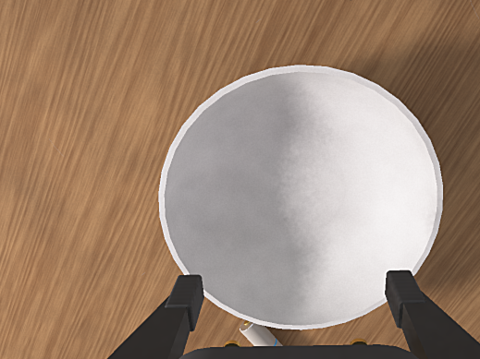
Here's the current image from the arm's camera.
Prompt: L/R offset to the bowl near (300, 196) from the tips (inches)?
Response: right 0.2

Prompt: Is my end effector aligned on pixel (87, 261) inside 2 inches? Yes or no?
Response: No

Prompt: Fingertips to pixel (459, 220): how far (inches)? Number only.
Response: 5.7

